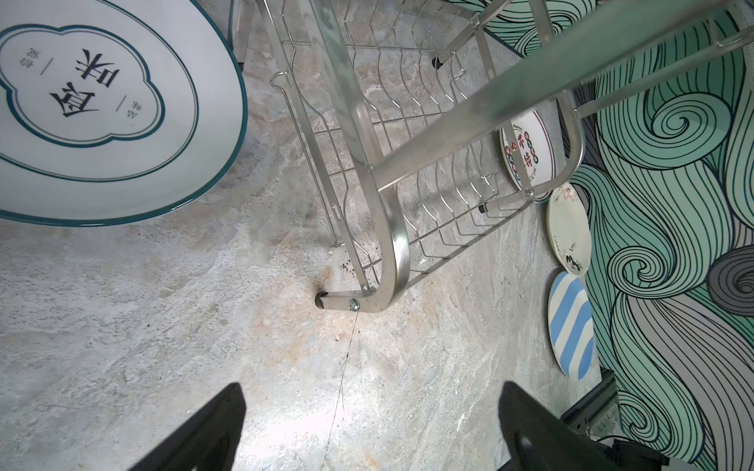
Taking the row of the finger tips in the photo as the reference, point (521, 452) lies below it.
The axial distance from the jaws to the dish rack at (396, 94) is 34.8 cm.
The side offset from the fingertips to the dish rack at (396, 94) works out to 3.8 cm right.
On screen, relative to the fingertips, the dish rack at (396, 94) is higher.
